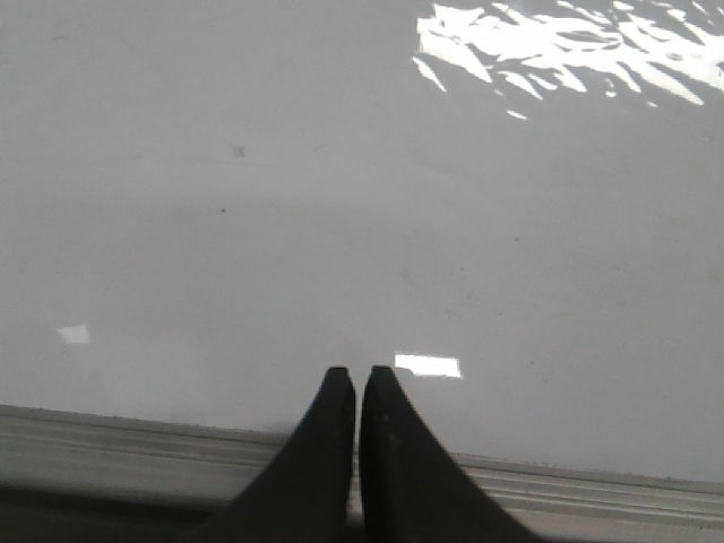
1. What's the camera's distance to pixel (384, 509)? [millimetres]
72 mm
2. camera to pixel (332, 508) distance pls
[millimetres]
67 mm
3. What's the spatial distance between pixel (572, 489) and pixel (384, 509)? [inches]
4 in
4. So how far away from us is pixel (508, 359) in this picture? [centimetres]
15 cm
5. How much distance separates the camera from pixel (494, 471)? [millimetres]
147 mm
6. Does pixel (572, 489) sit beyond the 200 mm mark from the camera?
nope
